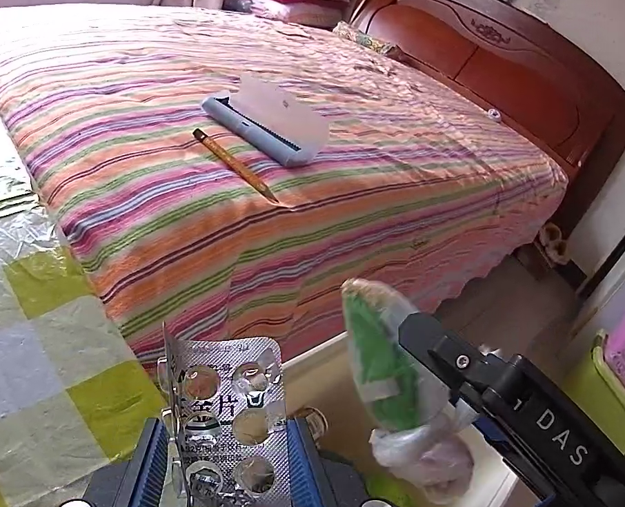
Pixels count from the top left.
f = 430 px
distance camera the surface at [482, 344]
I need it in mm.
approx. 1218 mm

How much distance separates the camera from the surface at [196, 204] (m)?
approx. 0.353 m

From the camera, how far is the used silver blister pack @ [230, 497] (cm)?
approx. 10.1 cm

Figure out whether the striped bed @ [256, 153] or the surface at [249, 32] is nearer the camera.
the striped bed @ [256, 153]

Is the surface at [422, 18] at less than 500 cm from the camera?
yep

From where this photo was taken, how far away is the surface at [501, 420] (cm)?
approx. 12.6 cm

